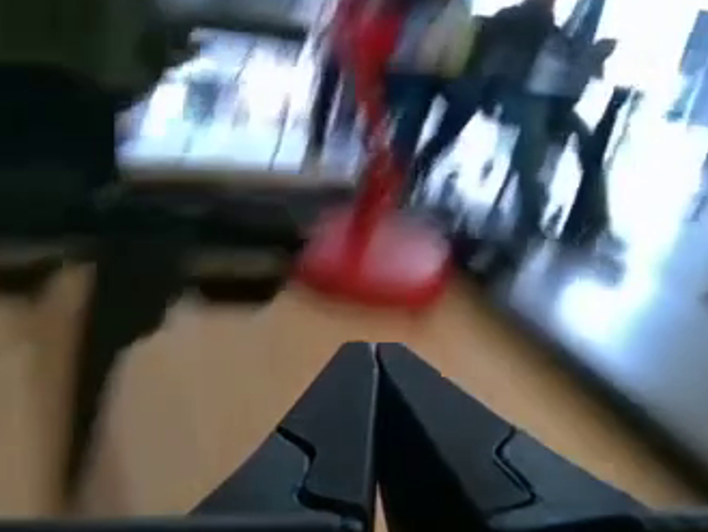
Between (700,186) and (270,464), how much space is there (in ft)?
15.522

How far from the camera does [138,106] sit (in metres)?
0.196

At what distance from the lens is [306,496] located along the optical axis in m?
0.061

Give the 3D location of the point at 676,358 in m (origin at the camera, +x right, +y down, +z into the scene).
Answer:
(1.137, 0.326, 2.528)

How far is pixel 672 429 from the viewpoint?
456 millimetres

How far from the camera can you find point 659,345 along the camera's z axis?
2594mm

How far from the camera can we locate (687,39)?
4032 mm

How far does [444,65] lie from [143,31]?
7.796 ft

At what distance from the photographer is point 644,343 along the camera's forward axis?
2.589 metres

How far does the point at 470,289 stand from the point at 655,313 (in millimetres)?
2515

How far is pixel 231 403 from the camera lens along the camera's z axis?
16.48 inches

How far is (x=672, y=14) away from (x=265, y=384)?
425.7 cm

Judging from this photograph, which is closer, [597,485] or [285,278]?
[597,485]

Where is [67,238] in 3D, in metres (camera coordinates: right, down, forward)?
(-0.087, -0.009, 0.207)

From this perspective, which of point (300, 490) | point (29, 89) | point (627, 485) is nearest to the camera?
point (300, 490)

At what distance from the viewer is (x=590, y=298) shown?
2897 millimetres

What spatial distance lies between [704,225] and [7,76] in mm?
4533

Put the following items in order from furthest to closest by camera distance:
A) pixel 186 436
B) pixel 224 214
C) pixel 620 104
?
pixel 620 104
pixel 186 436
pixel 224 214

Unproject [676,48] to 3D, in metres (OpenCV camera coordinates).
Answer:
(1.846, -1.250, 4.048)

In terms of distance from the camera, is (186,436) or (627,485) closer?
(186,436)

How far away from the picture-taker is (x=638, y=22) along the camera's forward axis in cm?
401.6

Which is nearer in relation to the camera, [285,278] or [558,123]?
[285,278]

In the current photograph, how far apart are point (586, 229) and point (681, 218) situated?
42.33 inches
